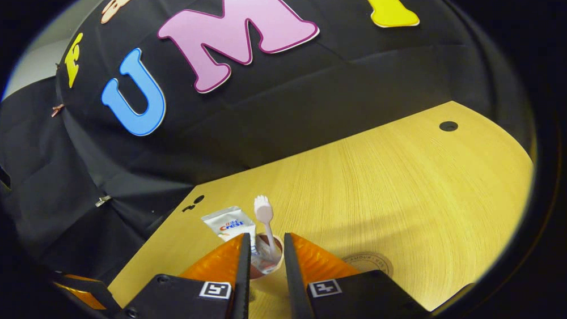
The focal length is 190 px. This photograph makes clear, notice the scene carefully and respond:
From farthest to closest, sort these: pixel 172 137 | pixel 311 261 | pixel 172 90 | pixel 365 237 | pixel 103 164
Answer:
pixel 103 164 → pixel 172 137 → pixel 172 90 → pixel 365 237 → pixel 311 261

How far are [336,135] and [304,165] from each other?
14.2 centimetres

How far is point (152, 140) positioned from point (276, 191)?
0.52m

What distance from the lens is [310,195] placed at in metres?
0.36

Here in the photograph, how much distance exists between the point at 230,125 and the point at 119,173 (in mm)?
758

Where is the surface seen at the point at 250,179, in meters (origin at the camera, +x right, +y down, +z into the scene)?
(-0.101, 0.073, 0.560)

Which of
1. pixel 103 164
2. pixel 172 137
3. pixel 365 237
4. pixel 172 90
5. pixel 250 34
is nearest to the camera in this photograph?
pixel 365 237

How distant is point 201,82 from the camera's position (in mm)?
420

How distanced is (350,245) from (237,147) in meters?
0.47

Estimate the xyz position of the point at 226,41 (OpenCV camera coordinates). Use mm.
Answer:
(-128, -333, 347)

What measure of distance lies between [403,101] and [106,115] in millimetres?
1085

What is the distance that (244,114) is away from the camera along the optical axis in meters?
0.49

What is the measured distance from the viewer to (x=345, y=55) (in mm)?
363

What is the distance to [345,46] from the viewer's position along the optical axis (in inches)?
13.61

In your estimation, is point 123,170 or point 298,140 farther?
point 123,170

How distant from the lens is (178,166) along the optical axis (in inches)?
25.04

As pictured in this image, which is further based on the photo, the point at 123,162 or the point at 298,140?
the point at 123,162

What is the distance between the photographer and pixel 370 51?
1.127 feet

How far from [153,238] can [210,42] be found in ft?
2.67

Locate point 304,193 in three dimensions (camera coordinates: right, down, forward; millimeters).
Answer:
(46, 81, 376)

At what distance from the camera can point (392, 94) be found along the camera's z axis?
0.41 m

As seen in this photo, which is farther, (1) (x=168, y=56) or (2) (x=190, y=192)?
(2) (x=190, y=192)

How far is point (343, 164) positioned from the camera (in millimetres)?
402
